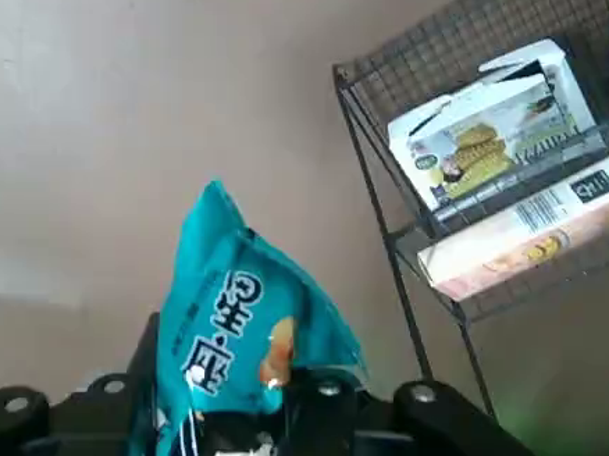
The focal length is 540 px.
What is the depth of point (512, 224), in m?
0.329
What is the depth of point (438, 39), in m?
0.483
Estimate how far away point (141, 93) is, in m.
0.542
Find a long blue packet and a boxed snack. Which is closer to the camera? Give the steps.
Long blue packet: at (238, 294), depth: about 11.6 cm
Boxed snack: at (481, 129), depth: about 45.0 cm
Comparison: 11.6 < 45.0
Closer to the camera: long blue packet
